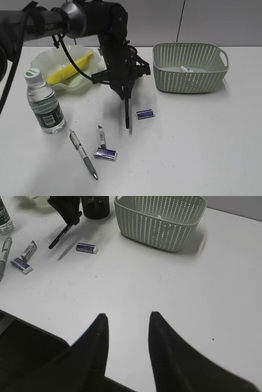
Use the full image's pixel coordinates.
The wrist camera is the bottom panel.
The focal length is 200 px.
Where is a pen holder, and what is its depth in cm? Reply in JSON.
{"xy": [95, 205], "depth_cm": 54.6}
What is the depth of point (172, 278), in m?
0.446
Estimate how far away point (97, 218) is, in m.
0.571
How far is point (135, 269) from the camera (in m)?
0.458
